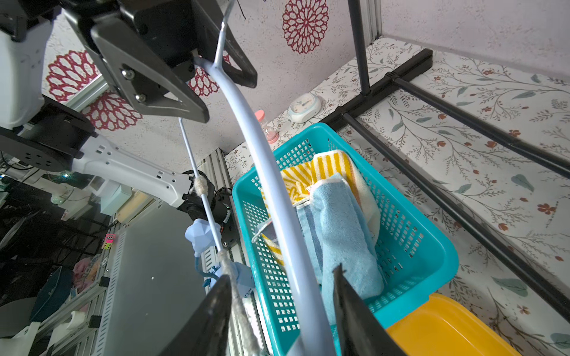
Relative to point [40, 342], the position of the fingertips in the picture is higher.
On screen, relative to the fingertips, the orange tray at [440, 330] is lower.
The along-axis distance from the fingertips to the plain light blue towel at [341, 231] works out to 0.121 m.
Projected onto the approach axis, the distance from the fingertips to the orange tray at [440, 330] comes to 0.097 m.
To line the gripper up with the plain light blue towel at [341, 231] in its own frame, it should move 0.068 m to the right and 0.075 m down.
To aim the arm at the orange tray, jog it 0.220 m to the right and 0.219 m down.
